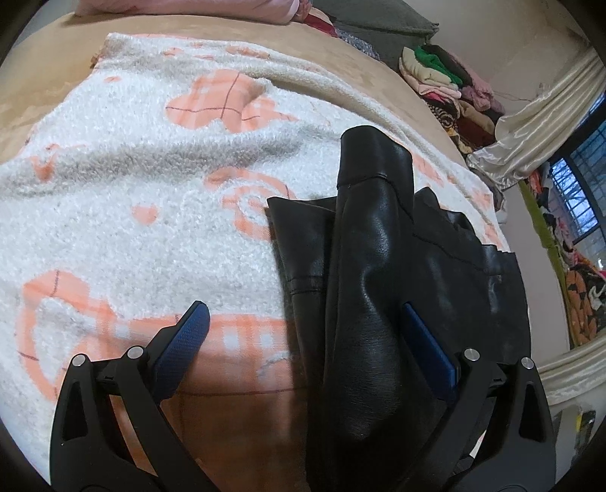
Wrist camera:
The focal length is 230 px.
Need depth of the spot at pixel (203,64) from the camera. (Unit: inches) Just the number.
7.0

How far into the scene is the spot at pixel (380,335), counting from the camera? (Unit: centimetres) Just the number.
9.1

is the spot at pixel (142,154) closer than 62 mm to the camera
no

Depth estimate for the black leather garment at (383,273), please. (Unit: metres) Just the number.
0.101

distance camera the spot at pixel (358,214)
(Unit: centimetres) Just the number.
11.1

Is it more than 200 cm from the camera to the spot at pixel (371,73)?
no

